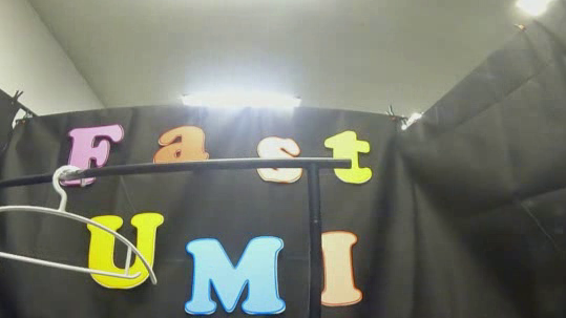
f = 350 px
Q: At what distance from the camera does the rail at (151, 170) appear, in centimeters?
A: 51.5 cm
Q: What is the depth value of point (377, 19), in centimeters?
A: 238.2 cm
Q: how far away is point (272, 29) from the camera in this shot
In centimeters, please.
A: 256.8 cm
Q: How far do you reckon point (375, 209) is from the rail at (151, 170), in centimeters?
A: 97.8 cm
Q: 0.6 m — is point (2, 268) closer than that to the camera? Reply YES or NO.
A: NO
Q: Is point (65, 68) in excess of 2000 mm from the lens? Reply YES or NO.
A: YES
